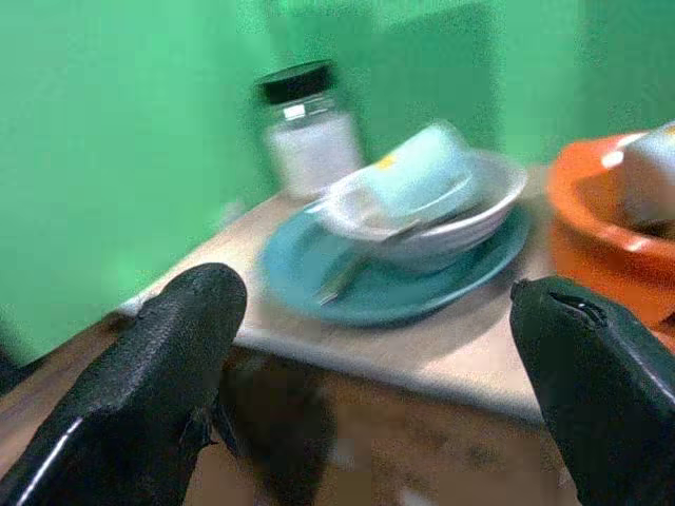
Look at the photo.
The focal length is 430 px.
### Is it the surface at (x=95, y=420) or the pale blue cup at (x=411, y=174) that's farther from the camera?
The pale blue cup at (x=411, y=174)

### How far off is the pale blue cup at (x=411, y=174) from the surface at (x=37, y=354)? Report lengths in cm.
37.1 cm

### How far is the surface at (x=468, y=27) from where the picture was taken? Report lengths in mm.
438 mm

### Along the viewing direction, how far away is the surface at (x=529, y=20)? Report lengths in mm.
408 mm

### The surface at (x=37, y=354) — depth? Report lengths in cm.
39.2 cm

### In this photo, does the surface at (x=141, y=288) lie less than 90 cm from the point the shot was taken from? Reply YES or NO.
YES

